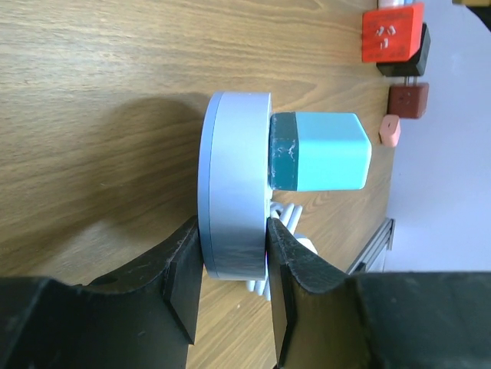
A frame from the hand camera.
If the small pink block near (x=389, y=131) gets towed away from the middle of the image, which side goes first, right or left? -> right
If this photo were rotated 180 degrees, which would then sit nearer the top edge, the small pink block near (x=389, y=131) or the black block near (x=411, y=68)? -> the small pink block
